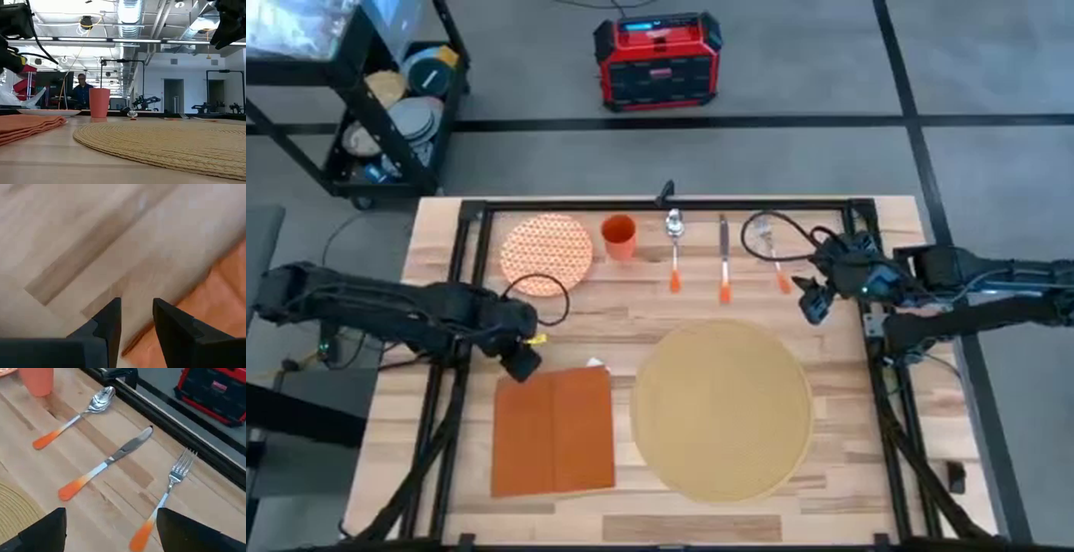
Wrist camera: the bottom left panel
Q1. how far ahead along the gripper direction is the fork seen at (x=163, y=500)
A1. approximately 220 mm

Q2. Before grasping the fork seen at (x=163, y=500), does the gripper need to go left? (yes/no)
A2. no

